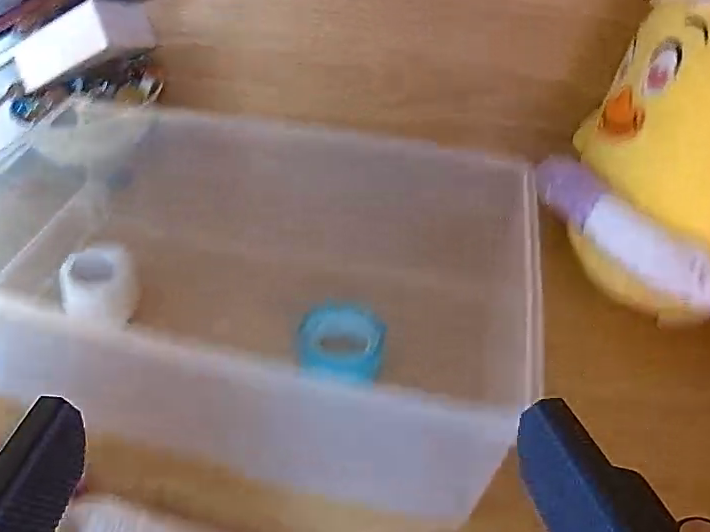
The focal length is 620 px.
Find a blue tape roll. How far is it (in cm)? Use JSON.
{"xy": [339, 338], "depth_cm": 27.7}
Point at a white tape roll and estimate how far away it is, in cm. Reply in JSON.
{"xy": [100, 274], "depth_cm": 29.8}
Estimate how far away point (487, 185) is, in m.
0.294
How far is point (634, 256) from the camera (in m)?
0.234
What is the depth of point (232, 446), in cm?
22.2
